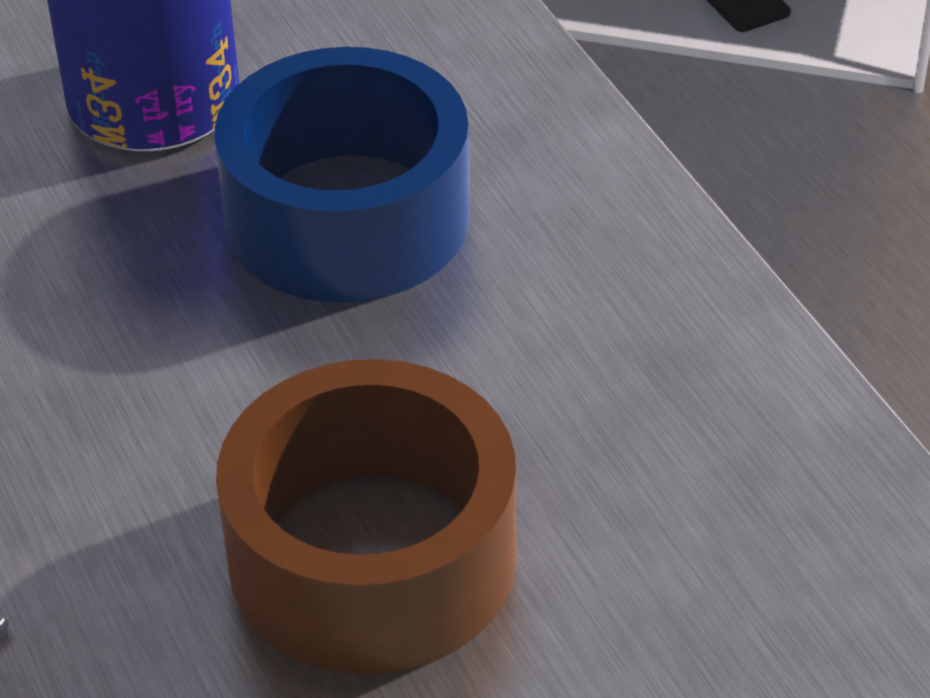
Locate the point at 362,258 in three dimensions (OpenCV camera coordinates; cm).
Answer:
(-3.9, -3.5, 87.6)

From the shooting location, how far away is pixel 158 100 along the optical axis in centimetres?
93.3

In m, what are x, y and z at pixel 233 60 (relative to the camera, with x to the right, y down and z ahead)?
(-0.097, -0.121, 0.958)

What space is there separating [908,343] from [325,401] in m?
1.433

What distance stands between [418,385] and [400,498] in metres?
0.050

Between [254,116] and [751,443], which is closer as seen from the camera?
[751,443]

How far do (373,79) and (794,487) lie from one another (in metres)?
0.243

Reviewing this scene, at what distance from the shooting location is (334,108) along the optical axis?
93.5 cm

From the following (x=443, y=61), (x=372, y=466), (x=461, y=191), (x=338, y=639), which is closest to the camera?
(x=338, y=639)

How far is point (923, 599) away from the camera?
30.95 inches

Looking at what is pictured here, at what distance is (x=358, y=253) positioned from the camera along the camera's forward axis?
874 mm

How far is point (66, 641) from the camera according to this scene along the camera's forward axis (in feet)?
2.556

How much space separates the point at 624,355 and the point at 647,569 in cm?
10.4

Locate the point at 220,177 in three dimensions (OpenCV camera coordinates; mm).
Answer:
(-96, -67, 895)

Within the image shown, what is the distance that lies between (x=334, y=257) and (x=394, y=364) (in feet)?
0.287

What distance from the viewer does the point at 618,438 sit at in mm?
840

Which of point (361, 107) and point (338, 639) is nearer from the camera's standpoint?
point (338, 639)

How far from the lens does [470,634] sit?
774 millimetres

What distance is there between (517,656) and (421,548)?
5.8 centimetres

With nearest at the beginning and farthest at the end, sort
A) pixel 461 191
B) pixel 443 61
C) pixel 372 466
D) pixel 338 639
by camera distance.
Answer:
pixel 338 639, pixel 372 466, pixel 461 191, pixel 443 61

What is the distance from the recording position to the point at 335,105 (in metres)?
0.934

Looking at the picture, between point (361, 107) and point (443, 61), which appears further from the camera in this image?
point (443, 61)

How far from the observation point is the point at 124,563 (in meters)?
0.802
